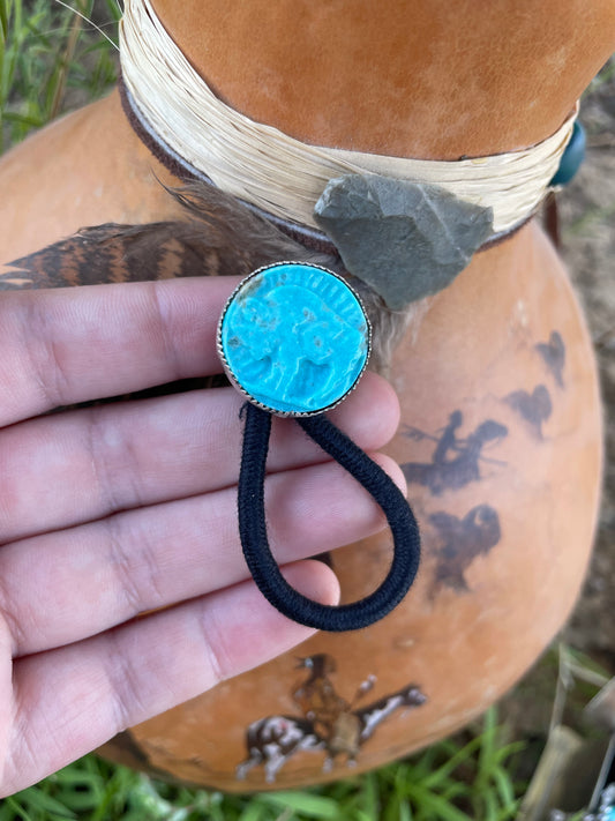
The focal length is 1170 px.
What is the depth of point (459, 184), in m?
0.179
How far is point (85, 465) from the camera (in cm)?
20.4
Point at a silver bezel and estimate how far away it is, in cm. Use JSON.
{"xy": [229, 366], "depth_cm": 17.9}
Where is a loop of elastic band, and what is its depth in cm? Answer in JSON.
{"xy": [261, 542], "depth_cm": 18.0}
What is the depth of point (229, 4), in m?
0.167
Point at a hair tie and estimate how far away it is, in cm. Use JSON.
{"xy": [304, 380], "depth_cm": 18.0}
